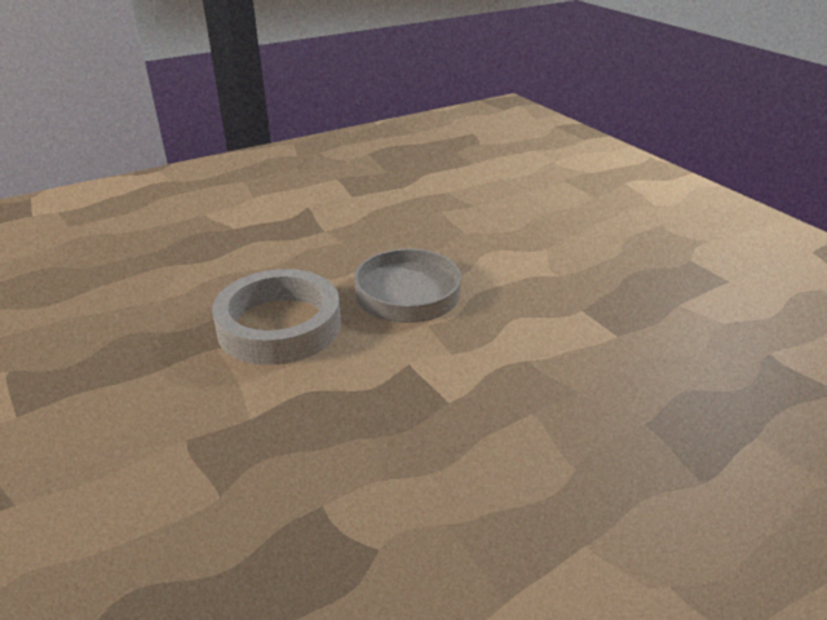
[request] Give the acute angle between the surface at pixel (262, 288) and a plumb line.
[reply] about 0 degrees
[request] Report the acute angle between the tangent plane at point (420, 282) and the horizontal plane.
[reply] about 0 degrees
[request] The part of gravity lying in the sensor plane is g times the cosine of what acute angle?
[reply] about 35 degrees
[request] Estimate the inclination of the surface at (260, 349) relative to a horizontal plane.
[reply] about 90 degrees
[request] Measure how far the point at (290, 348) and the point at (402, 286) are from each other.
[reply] about 13.0 cm
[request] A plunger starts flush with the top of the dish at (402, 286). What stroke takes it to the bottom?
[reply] about 1.3 cm
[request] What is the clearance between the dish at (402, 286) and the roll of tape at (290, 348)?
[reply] about 2.0 cm
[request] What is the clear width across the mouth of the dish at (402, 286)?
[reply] about 8.8 cm
